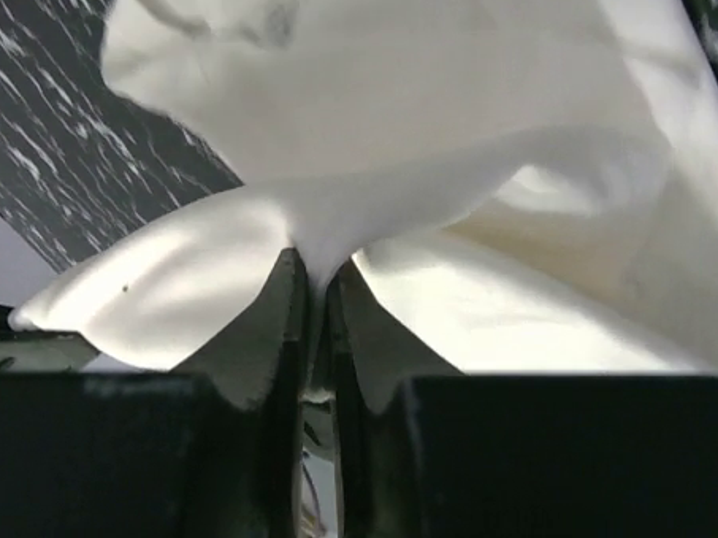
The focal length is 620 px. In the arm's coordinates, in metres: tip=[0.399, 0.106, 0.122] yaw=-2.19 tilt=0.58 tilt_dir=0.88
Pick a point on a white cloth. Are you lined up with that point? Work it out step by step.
White cloth: pixel (450, 45)
Spot straight below the gripper: (496, 34)
Gap right in the image ≈ -0.016 m
Gap up in the image ≈ -0.010 m
Image right, in the arm's axes = (cos(yaw), sin(yaw)) = (cos(-2.19), sin(-2.19)) = (-0.580, -0.814)
Image up, in the arm's axes = (-sin(yaw), cos(yaw)) = (0.814, -0.580)
Move = gap right * image right + gap up * image up = -0.016 * (-0.580, -0.814) + (-0.010) * (0.814, -0.580) = (0.001, 0.019) m
Goal = tip + move = (0.399, 0.106) + (0.001, 0.019) = (0.400, 0.125) m
Distance to move = sqrt(0.001^2 + 0.019^2) = 0.019 m
Lined up (within 0.02 m)? 0.019 < 0.02, so yes
